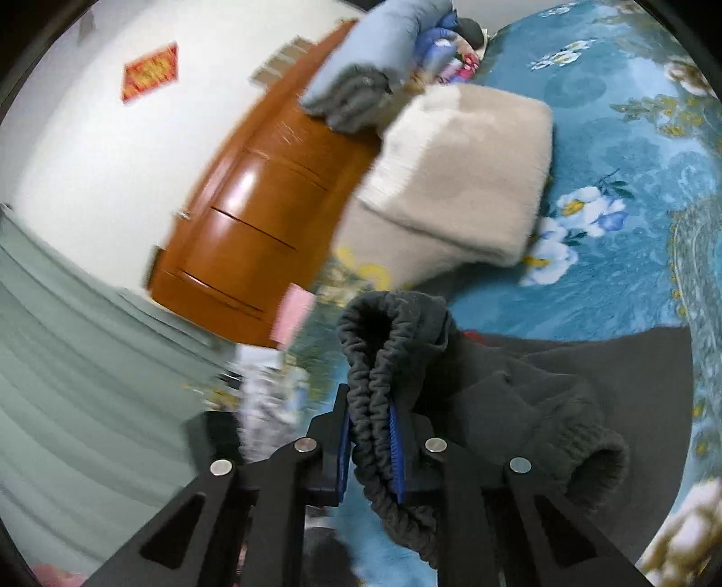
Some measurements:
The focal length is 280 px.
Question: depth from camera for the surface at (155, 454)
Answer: 0.874 metres.

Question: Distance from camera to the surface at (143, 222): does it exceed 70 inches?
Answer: No.

